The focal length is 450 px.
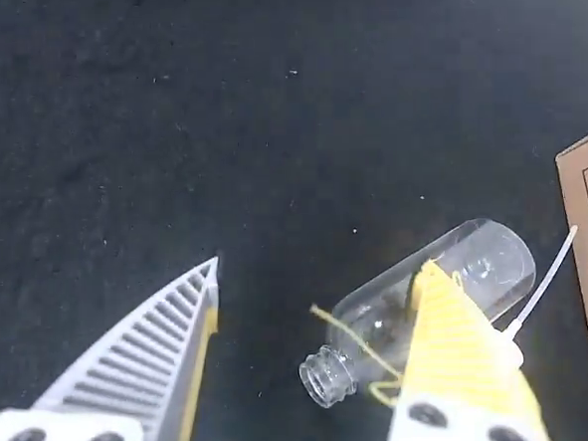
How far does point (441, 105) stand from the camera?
0.268 m

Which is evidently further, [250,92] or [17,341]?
[250,92]

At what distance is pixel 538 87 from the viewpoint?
0.301 metres

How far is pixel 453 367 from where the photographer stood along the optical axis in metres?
0.096

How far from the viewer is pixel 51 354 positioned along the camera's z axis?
0.160 m

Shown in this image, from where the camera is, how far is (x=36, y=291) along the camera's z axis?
166mm

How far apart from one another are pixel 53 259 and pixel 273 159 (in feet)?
0.344

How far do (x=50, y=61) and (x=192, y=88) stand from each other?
0.065 m

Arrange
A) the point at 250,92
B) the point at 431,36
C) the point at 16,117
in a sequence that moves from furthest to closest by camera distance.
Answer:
the point at 431,36
the point at 250,92
the point at 16,117

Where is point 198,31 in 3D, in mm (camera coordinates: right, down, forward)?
(-50, -99, 234)

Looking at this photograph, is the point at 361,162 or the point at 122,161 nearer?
the point at 122,161

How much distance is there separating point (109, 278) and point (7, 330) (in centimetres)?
3.8

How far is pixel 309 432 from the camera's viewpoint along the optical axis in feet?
0.584

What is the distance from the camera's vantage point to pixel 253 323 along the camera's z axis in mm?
186

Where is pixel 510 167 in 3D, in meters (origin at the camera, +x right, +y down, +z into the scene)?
(0.124, -0.030, 0.266)

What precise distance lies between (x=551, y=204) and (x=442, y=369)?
20.9 cm

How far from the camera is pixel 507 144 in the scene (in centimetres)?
27.2
